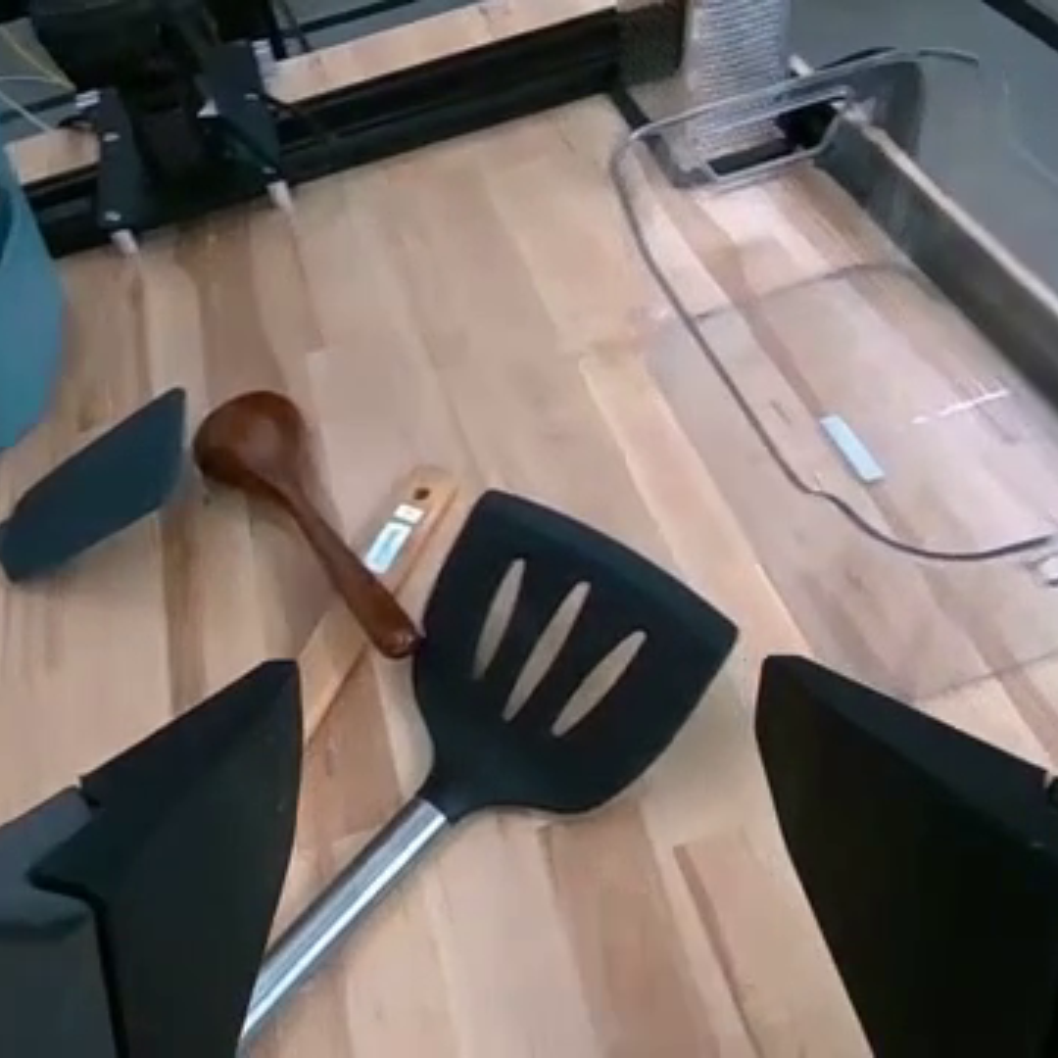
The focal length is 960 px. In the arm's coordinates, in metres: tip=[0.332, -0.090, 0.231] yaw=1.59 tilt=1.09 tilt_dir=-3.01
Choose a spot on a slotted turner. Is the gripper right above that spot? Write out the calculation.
Slotted turner: at (556, 656)
Going straight down, the gripper lands: below the image
Gap right in the image ~ -0.017 m
Gap up in the image ~ 0.153 m
Image right, in the arm's axes = (cos(yaw), sin(yaw)) = (cos(1.59), sin(1.59)) = (-0.019, 1.000)
Image up, in the arm's axes = (-sin(yaw), cos(yaw)) = (-1.000, -0.019)
Move = gap right * image right + gap up * image up = -0.017 * (-0.019, 1.000) + 0.153 * (-1.000, -0.019) = (-0.153, -0.020) m
Goal = tip + move = (0.332, -0.090) + (-0.153, -0.020) = (0.179, -0.110) m
Length of the move = sqrt((-0.153)**2 + (-0.020)**2) = 0.154 m
Lined up (within 0.02 m)? 0.154 >= 0.02, so no
